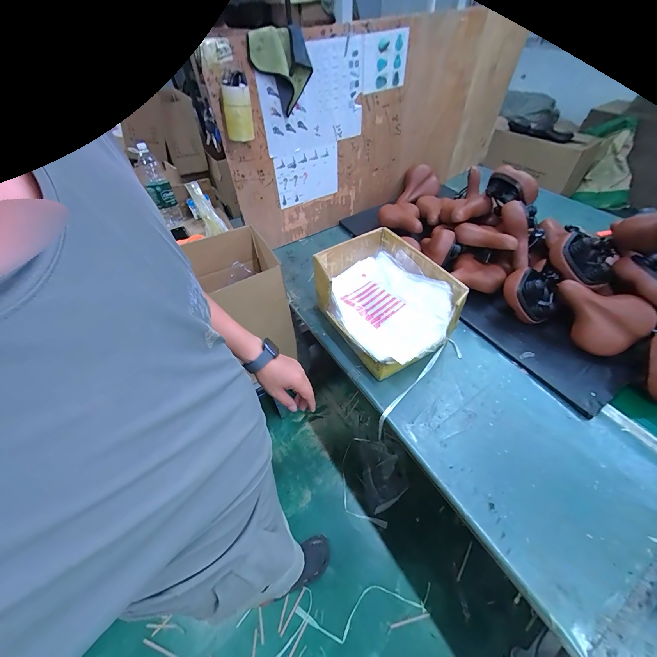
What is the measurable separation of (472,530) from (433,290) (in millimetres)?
607

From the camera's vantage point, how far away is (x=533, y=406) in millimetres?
786

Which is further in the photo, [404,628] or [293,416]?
[293,416]

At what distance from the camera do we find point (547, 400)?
0.79m

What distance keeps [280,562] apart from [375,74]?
1.52 meters

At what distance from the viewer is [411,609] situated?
1049mm

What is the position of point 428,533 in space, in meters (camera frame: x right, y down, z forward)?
(0.411, 0.840, 1.180)

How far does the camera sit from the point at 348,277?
3.483 ft

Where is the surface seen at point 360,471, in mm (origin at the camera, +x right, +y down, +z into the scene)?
(147, 662, 1331)

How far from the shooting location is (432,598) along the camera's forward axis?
106.2 cm

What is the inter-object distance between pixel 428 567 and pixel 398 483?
302 mm

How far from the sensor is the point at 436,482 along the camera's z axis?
69.7cm

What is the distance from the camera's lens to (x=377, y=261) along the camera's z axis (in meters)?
1.04

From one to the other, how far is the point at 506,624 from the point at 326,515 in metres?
0.71

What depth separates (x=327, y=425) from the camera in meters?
1.47

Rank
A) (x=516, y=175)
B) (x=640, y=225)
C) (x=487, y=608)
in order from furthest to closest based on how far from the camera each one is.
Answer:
(x=487, y=608), (x=516, y=175), (x=640, y=225)

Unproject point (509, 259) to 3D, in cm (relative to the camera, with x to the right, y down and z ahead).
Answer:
(58.5, -22.2, 93.1)

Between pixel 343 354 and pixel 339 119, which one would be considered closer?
pixel 343 354

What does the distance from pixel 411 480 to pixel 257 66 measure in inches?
65.09

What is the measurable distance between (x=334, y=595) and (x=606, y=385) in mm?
1158

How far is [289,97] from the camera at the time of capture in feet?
3.18

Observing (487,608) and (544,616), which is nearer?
(544,616)

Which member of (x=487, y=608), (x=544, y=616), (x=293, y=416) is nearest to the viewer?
(x=544, y=616)
